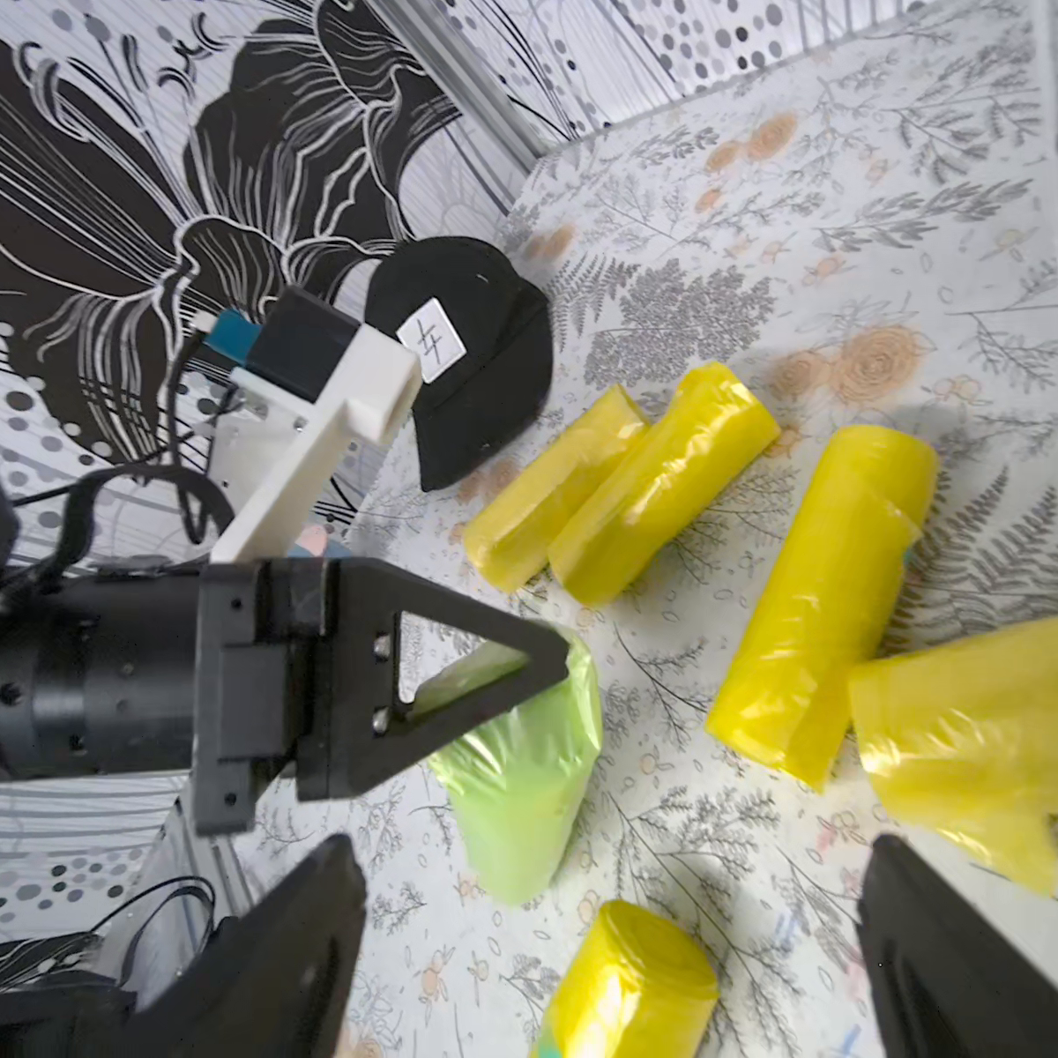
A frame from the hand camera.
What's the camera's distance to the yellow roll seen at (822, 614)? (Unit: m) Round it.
0.22 m
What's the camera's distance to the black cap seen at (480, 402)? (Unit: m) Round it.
0.49 m
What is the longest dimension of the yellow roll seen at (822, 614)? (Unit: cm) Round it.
13 cm
